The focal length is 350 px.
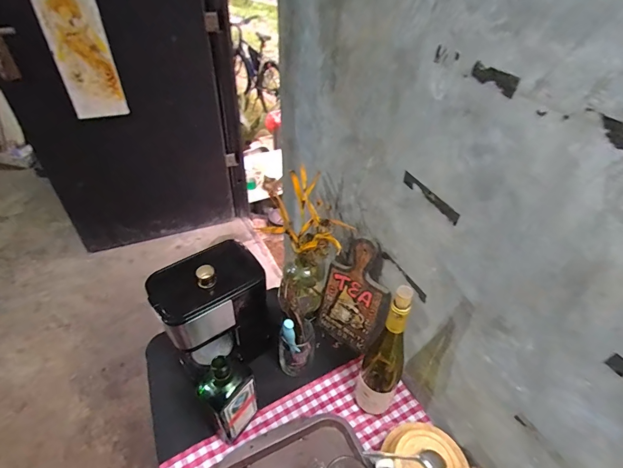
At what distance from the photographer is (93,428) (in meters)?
1.327

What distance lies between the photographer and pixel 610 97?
0.304 metres

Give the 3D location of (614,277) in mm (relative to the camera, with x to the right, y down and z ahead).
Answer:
(291, 42, 340)

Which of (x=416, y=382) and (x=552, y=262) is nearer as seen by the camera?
(x=552, y=262)

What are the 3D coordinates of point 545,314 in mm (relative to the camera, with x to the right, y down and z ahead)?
(275, 94, 416)

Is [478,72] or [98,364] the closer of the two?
[478,72]

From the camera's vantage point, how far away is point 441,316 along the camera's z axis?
598 mm

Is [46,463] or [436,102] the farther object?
[46,463]

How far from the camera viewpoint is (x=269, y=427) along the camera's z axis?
0.698m

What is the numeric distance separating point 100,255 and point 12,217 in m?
0.746

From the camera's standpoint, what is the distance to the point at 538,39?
343 mm

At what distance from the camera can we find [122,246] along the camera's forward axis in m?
2.097

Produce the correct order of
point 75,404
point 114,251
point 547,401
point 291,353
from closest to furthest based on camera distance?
point 547,401 < point 291,353 < point 75,404 < point 114,251

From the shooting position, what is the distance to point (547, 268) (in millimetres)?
397

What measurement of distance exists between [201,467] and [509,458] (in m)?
0.522

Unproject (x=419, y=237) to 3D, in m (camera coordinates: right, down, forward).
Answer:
(0.180, 0.006, 0.592)

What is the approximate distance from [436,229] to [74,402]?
155.6cm

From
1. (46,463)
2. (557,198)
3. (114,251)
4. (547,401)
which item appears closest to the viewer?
(557,198)

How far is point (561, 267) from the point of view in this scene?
38.3 cm

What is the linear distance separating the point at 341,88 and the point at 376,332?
0.508 m

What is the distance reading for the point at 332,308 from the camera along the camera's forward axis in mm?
825

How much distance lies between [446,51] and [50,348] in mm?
1933

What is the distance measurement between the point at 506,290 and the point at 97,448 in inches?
59.33
